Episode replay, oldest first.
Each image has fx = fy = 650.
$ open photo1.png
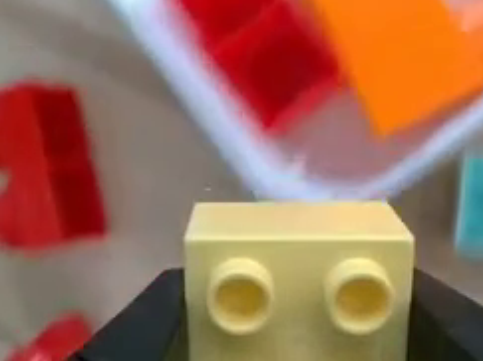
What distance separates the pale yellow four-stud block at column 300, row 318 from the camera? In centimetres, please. 8.9 centimeters
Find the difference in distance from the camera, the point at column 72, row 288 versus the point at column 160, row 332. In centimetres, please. 18.6 centimeters
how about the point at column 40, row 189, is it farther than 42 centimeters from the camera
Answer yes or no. No
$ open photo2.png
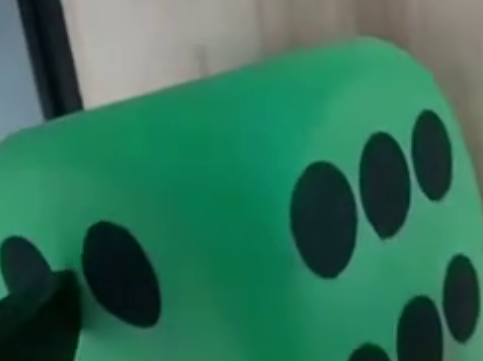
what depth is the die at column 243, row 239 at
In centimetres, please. 9.0 centimeters
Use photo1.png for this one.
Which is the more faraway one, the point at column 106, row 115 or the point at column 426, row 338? The point at column 106, row 115
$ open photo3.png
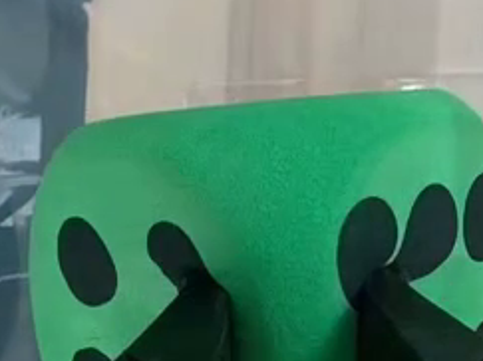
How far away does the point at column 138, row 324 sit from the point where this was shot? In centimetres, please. 11.3 centimeters
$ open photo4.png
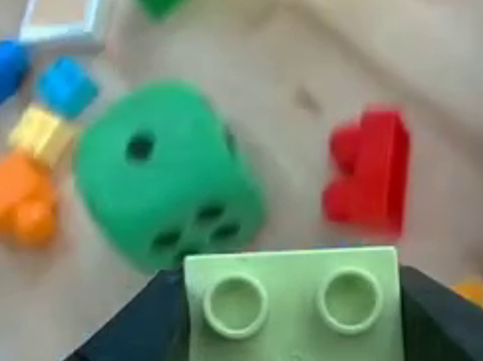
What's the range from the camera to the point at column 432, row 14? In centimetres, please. 39.4 centimeters
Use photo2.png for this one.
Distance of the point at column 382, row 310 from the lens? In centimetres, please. 10.5 centimeters
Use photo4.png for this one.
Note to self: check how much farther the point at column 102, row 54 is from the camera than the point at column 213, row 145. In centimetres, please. 15.6 centimeters
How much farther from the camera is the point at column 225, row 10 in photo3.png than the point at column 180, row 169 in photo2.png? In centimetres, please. 16.2 centimeters
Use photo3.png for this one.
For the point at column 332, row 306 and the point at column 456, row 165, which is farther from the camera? The point at column 456, row 165
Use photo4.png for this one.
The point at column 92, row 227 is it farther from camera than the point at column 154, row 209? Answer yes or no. Yes
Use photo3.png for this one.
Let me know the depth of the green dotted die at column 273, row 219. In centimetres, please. 9.3 centimeters
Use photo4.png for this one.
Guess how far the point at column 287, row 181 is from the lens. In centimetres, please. 38.3 centimeters
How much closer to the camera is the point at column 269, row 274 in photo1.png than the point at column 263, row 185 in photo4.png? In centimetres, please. 29.9 centimeters
